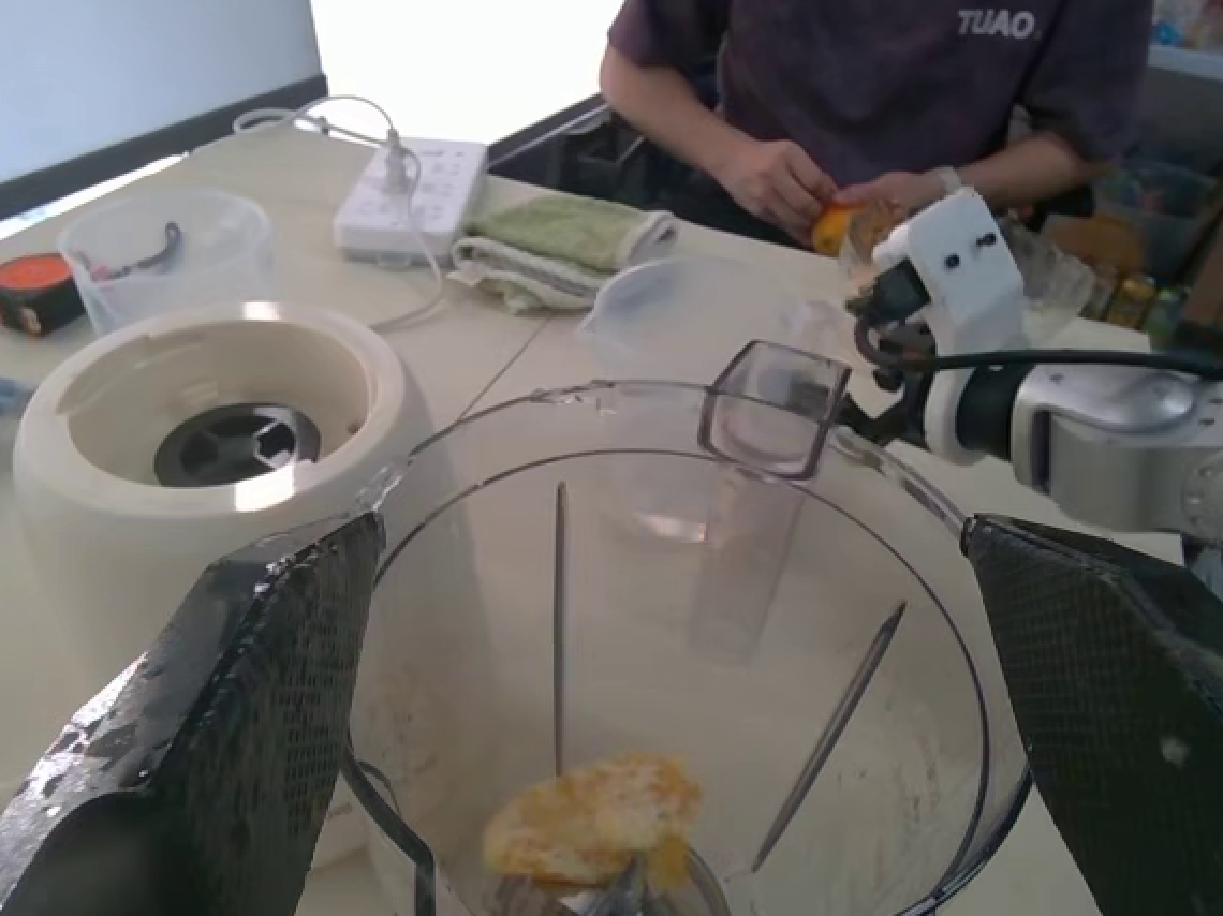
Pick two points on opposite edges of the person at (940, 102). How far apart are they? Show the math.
True span ≈ 58.2 cm
Edges: (608, 102), (1138, 102)
Span in pixels = 1138 − 608 = 530 px
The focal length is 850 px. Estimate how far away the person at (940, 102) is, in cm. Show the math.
Distance = focal length × true span ÷ span in pixels = 850 × 58.2 ÷ 530 = 93.3 cm
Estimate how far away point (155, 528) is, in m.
0.206
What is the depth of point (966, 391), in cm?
35.1
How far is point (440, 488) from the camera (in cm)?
19.3
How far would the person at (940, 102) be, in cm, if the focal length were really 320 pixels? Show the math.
Distance = focal length × true span ÷ span in pixels = 320 × 58.2 ÷ 530 = 35.1 cm
